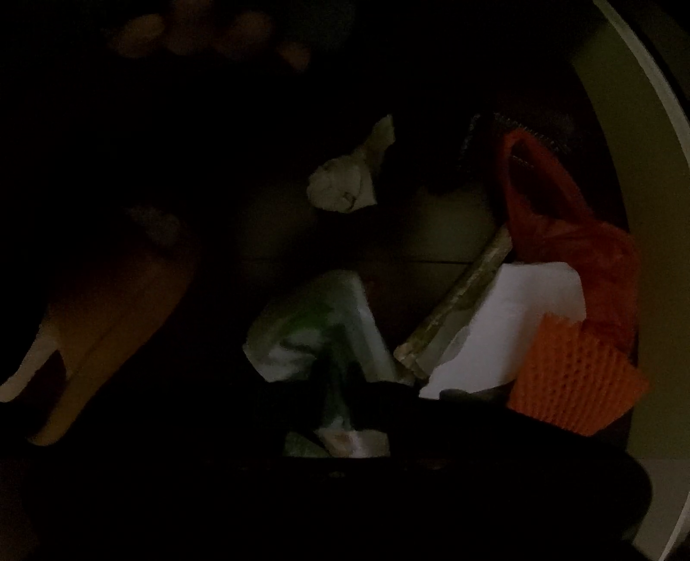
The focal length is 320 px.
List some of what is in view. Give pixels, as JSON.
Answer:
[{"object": "crumpled clear green-and-white package", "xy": [324, 337]}, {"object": "orange foam net", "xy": [569, 380]}, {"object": "white paper sheet", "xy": [509, 319]}]

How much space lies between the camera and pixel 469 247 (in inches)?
8.15

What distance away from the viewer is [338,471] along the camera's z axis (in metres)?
0.06

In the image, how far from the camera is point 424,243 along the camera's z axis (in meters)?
0.21

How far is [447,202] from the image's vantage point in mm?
212

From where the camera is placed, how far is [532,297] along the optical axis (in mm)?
172

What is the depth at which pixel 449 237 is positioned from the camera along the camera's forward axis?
0.688 ft

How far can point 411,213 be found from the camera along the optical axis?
0.21 meters

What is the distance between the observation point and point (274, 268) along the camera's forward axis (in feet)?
0.73
